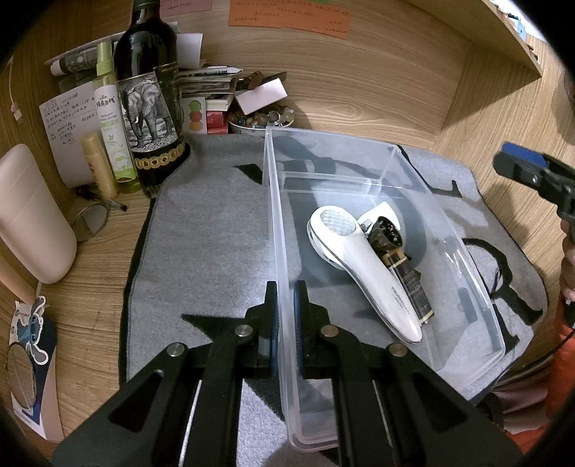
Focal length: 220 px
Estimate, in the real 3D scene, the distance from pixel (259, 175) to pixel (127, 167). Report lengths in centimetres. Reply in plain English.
The Euclidean distance from pixel (259, 175) to pixel (127, 167) measures 18 centimetres.
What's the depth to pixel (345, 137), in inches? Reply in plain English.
In camera coordinates, pixel (345, 137) has a depth of 9 inches.
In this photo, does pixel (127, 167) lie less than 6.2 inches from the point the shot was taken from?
Nope.
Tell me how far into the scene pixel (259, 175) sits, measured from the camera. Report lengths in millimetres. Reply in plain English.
Pixel (259, 175) lies at roughly 278 millimetres from the camera.
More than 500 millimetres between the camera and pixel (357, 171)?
Nope.
